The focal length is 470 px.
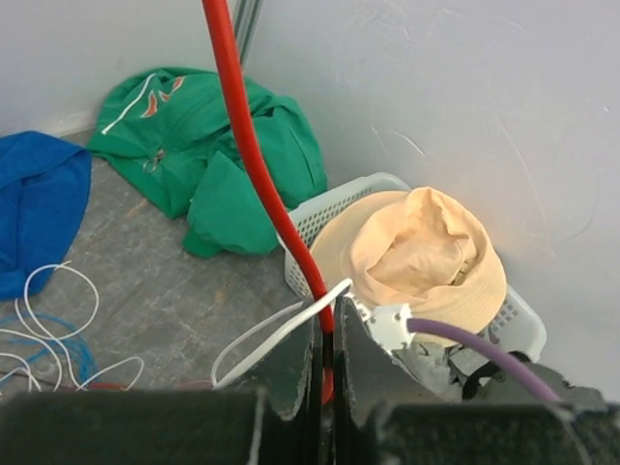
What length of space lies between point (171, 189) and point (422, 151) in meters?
0.367

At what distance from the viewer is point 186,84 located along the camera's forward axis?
65.3cm

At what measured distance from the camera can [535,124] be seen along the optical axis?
577 millimetres

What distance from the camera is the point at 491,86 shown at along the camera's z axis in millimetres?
595

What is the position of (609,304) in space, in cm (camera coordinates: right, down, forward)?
(40.2, 9.6, 59.9)

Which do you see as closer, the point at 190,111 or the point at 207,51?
the point at 190,111

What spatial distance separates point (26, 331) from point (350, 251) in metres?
0.368

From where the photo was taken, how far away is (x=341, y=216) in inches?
26.06

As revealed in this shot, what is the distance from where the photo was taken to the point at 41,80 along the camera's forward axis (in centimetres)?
63.7

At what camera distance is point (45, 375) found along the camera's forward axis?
48.2 centimetres

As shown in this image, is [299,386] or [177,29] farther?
[177,29]

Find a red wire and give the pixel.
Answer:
[251, 153]

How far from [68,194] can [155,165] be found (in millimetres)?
117

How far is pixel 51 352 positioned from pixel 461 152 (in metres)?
0.564

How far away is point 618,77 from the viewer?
19.75 inches

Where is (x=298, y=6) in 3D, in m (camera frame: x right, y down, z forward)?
(-0.018, -0.351, 0.740)

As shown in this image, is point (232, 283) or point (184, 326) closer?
point (184, 326)

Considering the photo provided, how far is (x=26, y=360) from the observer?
0.485 meters
